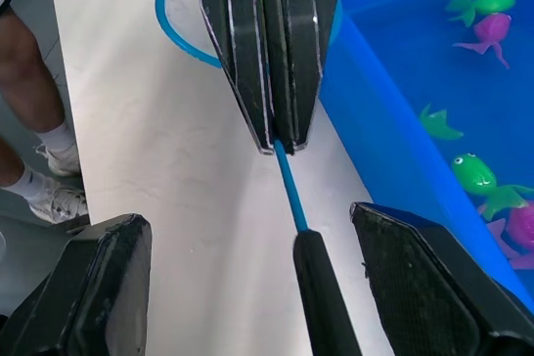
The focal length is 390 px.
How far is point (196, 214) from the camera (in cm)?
25.6
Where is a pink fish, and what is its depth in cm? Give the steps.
Pixel: (491, 29)
Edge pixels: (482, 53), (499, 12)
Apparent size = √((499 - 482)² + (53 - 12)²) = 44 px
Physical size ≈ 2.7 cm
Distance from the camera = focal length · physical size / apparent size = 390 · 2.7 / 44 = 23.9 cm
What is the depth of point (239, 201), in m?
0.26
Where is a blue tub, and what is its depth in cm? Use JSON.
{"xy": [363, 64], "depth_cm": 17.0}
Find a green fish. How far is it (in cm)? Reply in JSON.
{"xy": [473, 174], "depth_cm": 20.9}
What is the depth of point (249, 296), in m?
0.23
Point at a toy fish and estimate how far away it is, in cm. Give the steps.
Pixel: (434, 122)
Edge pixels: (426, 107), (450, 139)
Apparent size = √((450 - 426)² + (139 - 107)²) = 40 px
Physical size ≈ 2.5 cm
Distance from the camera = focal length · physical size / apparent size = 390 · 2.5 / 40 = 24.4 cm
